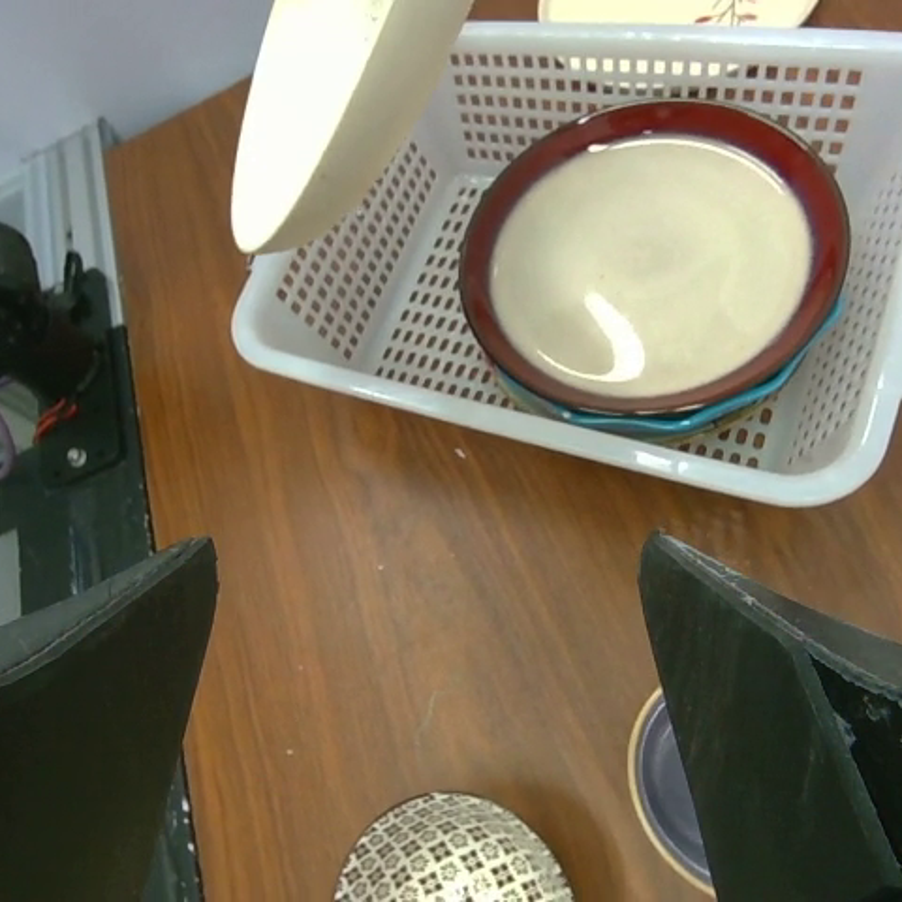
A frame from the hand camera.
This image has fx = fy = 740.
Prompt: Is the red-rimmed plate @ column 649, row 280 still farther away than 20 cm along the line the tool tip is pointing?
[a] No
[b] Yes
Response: [b]

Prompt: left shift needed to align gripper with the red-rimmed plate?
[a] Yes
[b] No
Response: [b]

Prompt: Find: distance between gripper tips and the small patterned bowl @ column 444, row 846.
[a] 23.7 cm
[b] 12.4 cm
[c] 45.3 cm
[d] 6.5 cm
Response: [a]

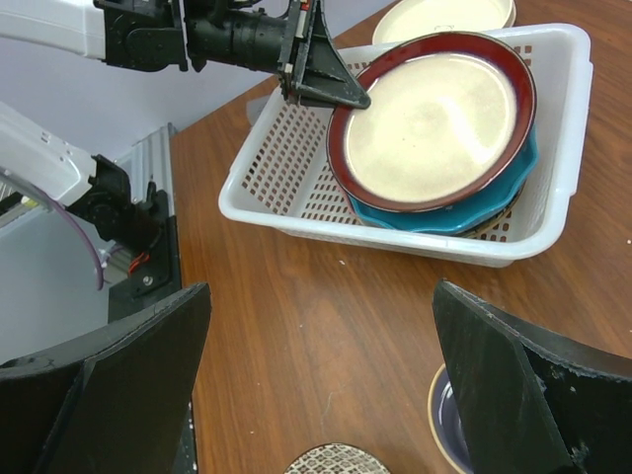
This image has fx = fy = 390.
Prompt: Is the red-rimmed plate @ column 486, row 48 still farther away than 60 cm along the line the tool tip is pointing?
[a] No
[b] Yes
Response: [a]

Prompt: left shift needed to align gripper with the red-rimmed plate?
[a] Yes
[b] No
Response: [b]

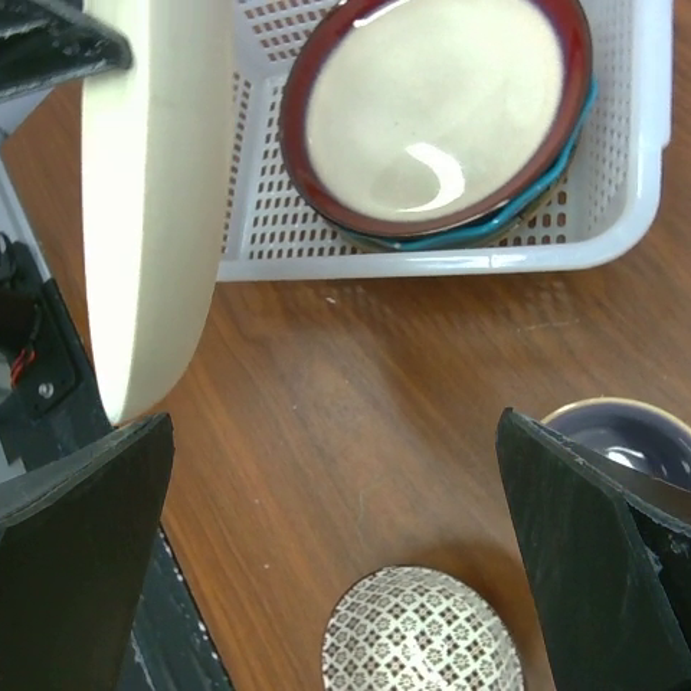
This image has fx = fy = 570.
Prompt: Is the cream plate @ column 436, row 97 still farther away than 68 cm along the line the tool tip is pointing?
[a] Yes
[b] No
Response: [b]

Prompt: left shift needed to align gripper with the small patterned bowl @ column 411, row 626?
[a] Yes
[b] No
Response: [b]

